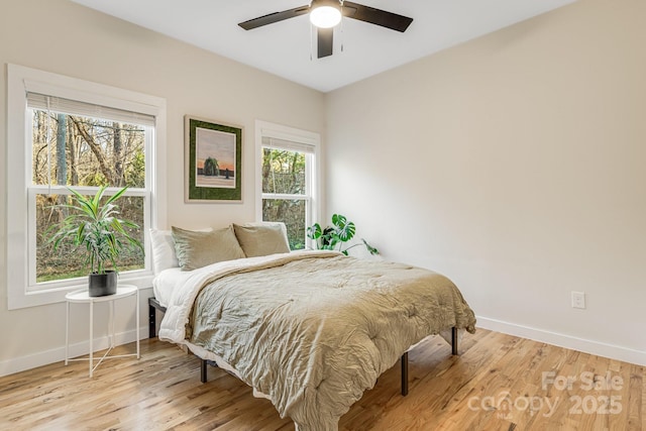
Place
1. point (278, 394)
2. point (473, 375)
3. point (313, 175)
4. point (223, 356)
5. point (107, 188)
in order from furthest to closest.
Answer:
point (313, 175)
point (107, 188)
point (473, 375)
point (223, 356)
point (278, 394)

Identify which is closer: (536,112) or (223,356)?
(223,356)

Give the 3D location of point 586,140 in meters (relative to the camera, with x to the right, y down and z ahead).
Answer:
(2.03, -0.57, 2.57)

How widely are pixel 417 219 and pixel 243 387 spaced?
7.80 feet

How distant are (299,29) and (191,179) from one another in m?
1.69

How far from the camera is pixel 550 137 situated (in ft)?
8.99

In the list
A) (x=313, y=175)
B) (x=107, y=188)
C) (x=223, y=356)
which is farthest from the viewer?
(x=313, y=175)

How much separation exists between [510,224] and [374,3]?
217 centimetres

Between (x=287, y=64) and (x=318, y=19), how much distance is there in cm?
166

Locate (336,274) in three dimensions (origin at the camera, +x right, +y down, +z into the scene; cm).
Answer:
(10, 42, 238)

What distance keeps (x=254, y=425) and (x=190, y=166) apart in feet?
7.66

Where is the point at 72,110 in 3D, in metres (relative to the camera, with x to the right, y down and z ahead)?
(-1.91, -0.80, 2.55)

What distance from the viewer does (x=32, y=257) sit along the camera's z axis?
2420 millimetres

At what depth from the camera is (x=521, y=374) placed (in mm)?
2242

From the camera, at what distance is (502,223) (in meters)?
3.03

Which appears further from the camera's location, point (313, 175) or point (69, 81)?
point (313, 175)

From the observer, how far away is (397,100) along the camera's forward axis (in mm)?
3771

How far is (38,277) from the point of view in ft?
8.07

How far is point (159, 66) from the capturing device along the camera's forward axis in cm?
300

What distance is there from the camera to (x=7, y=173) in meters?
2.26

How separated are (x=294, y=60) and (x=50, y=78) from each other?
2109 millimetres

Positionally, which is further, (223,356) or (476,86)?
(476,86)

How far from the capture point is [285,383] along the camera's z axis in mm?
1517
